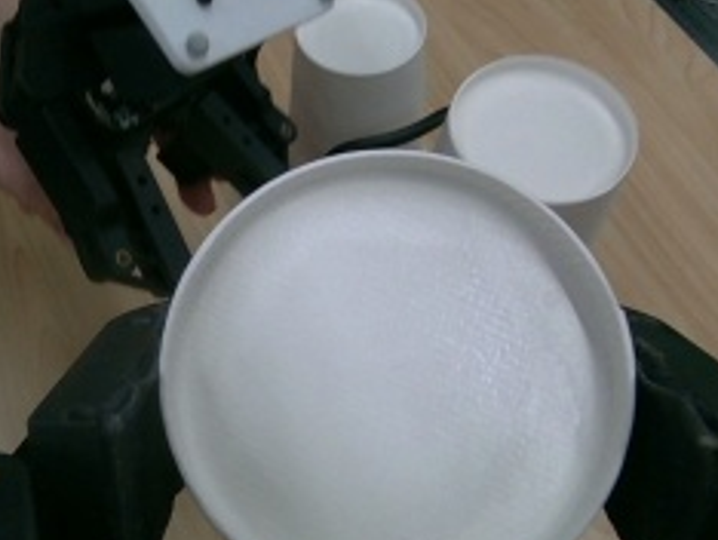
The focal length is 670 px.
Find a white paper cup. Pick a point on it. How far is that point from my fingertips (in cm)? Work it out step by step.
Where the fingertips would meet: at (376, 351), depth ≈ 11.2 cm
White paper cup: at (360, 99), depth ≈ 27.0 cm
Forward = object depth - fingertip depth = 27.0 - 11.2 = 15.8 cm
Right of the fingertips ≈ 0.6 cm
Down from the fingertips ≈ -9.3 cm
Total distance = √(forward² + right² + down²) = √(15.8² + 0.6² + (-9.3)²) = 18.3 cm
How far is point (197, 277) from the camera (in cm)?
8.4
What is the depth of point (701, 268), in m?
0.390
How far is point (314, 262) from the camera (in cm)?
8.5
